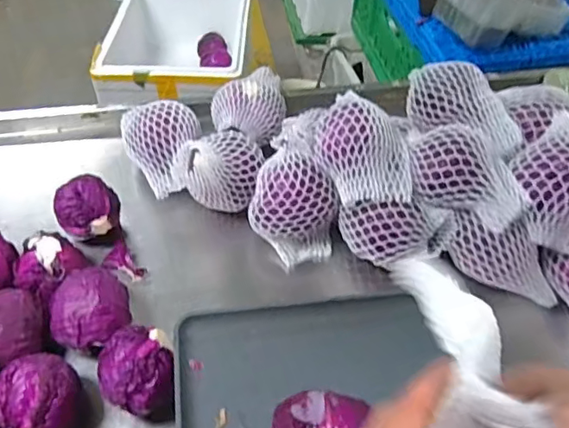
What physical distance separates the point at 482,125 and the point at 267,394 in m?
0.48

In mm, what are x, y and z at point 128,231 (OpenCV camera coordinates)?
(-254, 28, 873)

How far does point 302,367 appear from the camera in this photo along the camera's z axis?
1.930ft

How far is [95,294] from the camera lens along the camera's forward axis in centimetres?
68.1

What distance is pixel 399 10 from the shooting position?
1323mm

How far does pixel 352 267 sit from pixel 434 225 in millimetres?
144

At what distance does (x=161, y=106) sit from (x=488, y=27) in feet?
2.23

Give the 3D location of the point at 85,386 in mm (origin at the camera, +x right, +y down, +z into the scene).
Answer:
(-249, 214, 677)

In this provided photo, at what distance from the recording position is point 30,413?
591 mm

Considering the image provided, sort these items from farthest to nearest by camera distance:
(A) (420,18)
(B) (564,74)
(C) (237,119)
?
(A) (420,18) → (B) (564,74) → (C) (237,119)

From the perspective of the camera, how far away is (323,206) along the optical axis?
81.3 centimetres

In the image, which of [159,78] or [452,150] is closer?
[452,150]

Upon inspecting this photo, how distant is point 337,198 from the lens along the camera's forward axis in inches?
32.32

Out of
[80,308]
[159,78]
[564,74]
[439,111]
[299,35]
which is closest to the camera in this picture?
[80,308]

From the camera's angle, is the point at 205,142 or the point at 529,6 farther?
the point at 529,6

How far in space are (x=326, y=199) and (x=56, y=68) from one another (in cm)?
196.1

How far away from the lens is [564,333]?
792 millimetres

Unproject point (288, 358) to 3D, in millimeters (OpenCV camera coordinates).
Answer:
(3, 152, 597)

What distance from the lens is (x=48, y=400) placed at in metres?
0.60

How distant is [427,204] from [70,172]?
610 millimetres

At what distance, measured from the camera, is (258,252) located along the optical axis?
2.954ft

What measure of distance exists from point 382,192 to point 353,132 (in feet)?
0.30

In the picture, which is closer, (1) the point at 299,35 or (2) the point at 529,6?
(2) the point at 529,6
